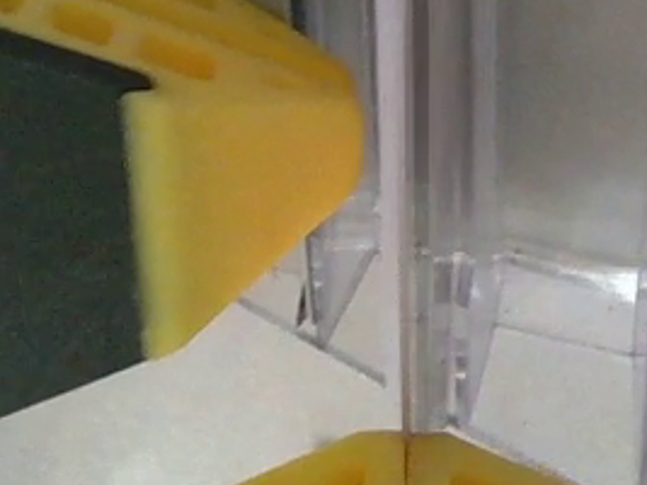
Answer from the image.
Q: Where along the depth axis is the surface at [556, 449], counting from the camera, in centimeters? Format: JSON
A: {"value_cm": 22.1}
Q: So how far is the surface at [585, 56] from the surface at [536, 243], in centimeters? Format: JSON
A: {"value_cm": 4.3}
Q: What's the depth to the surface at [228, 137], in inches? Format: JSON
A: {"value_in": 4.4}
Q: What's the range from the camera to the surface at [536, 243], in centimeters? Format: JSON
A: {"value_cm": 19.9}
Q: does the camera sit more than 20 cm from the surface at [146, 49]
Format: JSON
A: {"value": false}
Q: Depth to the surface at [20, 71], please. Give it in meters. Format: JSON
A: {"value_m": 0.100}
